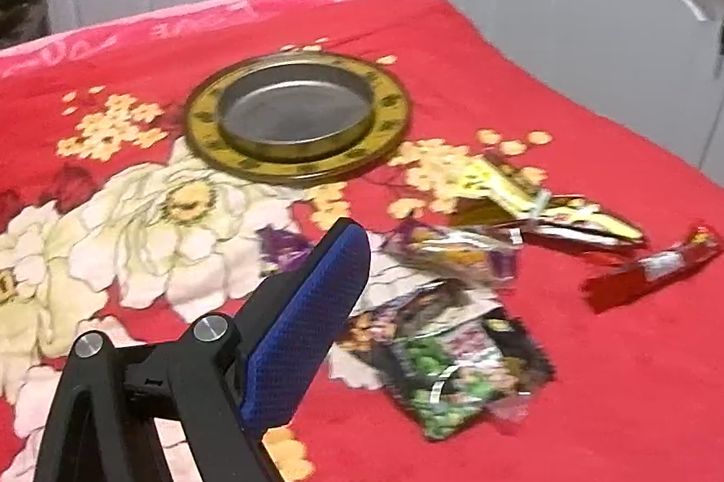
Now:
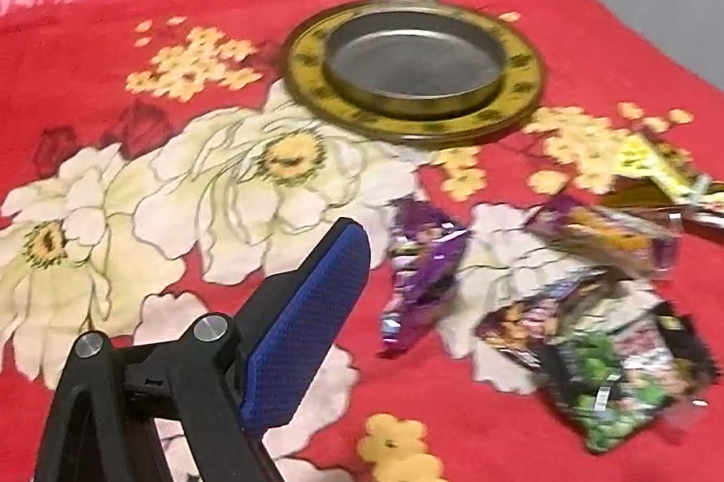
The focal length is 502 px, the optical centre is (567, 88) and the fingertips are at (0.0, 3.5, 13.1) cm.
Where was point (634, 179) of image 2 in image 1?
[474, 199]
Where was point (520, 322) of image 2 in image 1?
[368, 328]
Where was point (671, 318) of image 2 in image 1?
[501, 321]
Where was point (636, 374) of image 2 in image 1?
[467, 371]
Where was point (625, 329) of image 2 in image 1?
[452, 331]
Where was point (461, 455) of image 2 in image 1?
[320, 440]
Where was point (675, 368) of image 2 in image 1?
[505, 366]
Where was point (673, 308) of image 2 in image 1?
[506, 312]
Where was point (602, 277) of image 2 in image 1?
[441, 288]
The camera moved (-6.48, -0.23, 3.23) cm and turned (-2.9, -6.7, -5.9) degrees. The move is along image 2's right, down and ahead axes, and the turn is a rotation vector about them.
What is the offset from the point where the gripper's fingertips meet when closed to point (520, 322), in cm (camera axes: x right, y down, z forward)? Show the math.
In image 1: (368, 328)
Lens distortion: too large to triangulate
Depth by eye ≈ 20.0 cm
Right of the camera ≈ -2.0 cm
Down from the camera ≈ 10.1 cm
From the fingertips = (right, down, depth) − fingertips = (-2.0, 10.1, 20.0) − (0.0, 3.5, 13.1) = (-2.0, 6.6, 6.9) cm
Would the fingertips close on that exact spot? no
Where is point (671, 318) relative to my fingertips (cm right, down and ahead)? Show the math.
In image 1: (501, 321)
Lens distortion: too large to triangulate
Depth by eye ≈ 20.8 cm
Right of the camera ≈ 4.7 cm
Down from the camera ≈ 10.5 cm
From the fingertips = (right, down, depth) − fingertips = (4.7, 10.5, 20.8) − (0.0, 3.5, 13.1) = (4.7, 7.0, 7.7) cm
Would the fingertips close on that exact spot? no
